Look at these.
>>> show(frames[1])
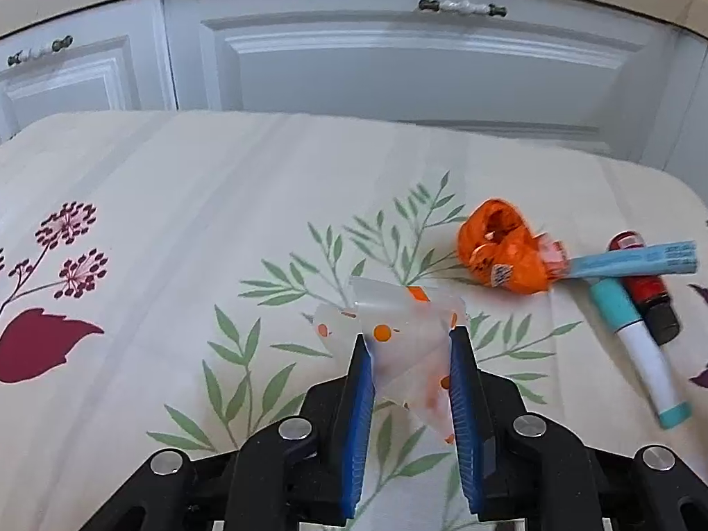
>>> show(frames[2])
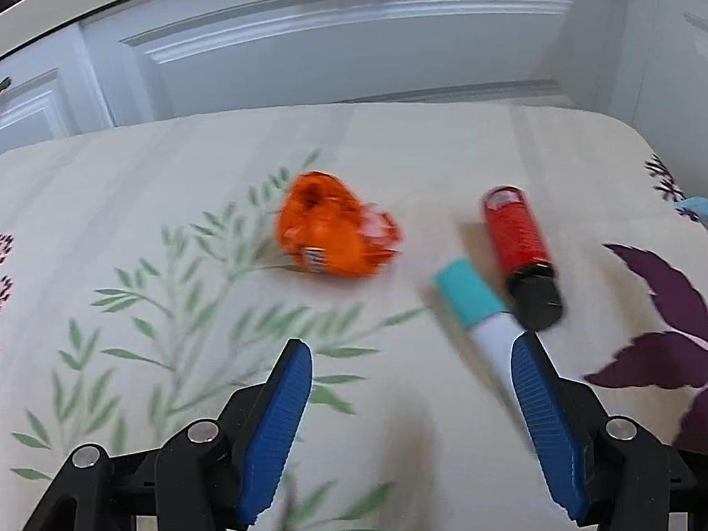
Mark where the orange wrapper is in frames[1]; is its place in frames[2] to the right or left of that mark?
left

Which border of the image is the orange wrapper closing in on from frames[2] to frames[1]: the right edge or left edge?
right edge

